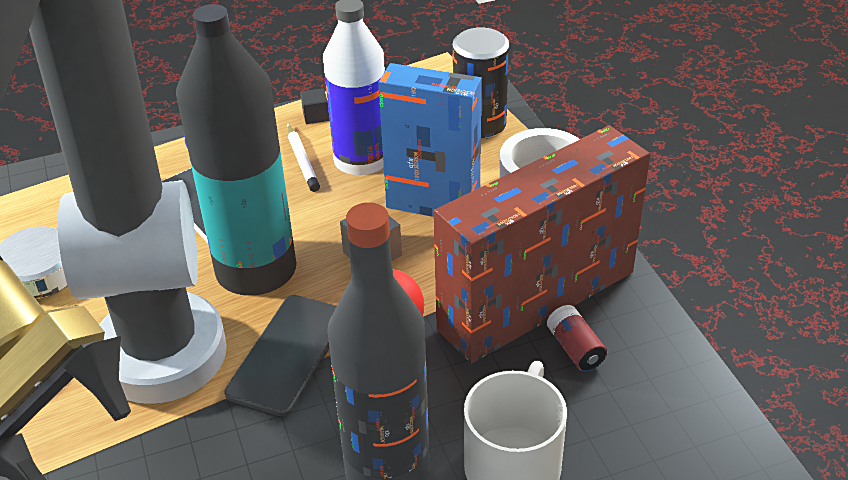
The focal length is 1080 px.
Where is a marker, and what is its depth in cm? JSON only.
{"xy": [303, 160], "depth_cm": 128.2}
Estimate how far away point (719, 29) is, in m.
2.975
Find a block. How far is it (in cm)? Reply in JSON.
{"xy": [314, 106], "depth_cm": 134.0}
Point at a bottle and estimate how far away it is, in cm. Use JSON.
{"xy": [236, 159], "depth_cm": 101.4}
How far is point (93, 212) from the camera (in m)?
0.910
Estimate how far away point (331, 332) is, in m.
0.832
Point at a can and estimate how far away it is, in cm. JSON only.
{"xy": [489, 65], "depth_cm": 124.9}
